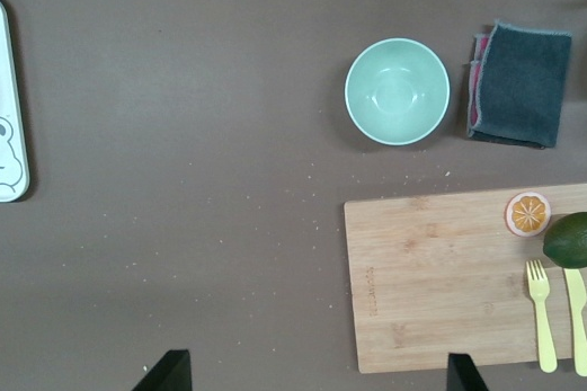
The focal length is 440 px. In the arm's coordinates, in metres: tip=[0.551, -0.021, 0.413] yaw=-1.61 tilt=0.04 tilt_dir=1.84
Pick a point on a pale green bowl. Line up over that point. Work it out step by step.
Pale green bowl: pixel (398, 81)
Going straight down, the gripper lands at: (351, 211)
Gap right in the image ~ 0.058 m
Gap up in the image ~ 0.160 m
Image right, in the arm's axes = (cos(yaw), sin(yaw)) = (cos(-1.61), sin(-1.61)) = (-0.039, -0.999)
Image up, in the arm's axes = (-sin(yaw), cos(yaw)) = (0.999, -0.039)
Move = gap right * image right + gap up * image up = 0.058 * (-0.039, -0.999) + 0.160 * (0.999, -0.039) = (0.158, -0.064) m
Target = tip + move = (0.551, -0.021) + (0.158, -0.064) = (0.709, -0.085) m
Distance to move = sqrt(0.158**2 + (-0.064)**2) = 0.170 m
Lined up already (within 0.02 m)? 0.170 >= 0.02, so no
